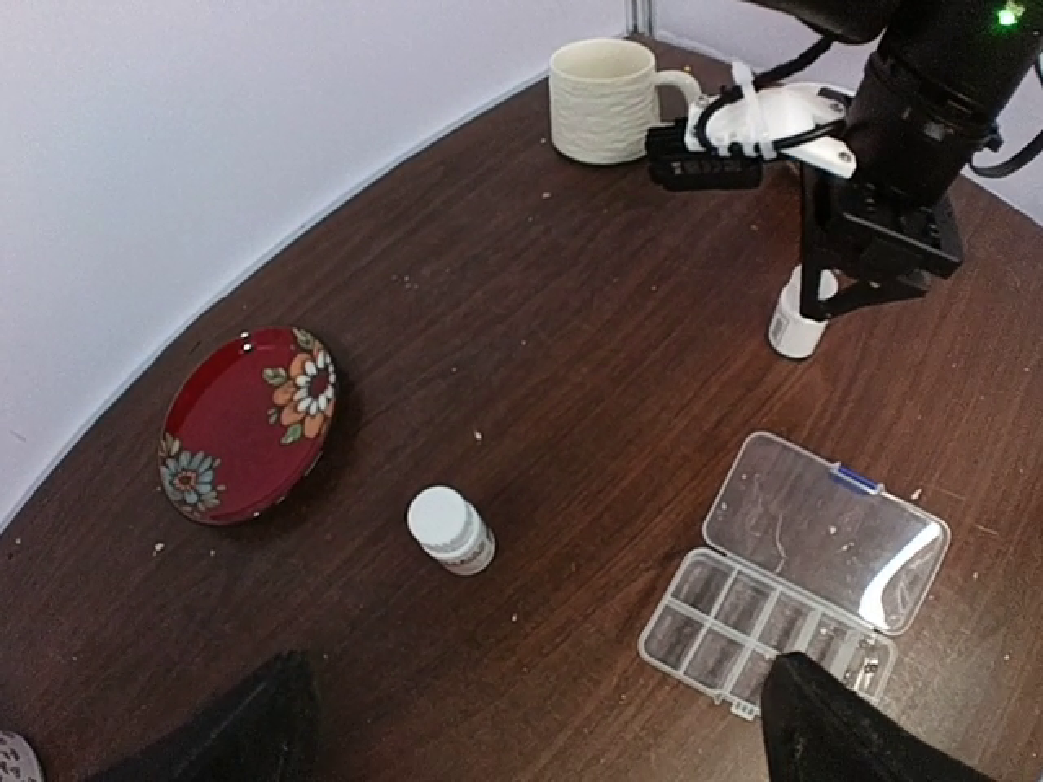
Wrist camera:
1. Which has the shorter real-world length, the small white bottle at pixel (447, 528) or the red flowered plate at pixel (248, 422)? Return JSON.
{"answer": "small white bottle"}
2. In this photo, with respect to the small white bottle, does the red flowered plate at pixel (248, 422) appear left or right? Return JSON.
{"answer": "left"}
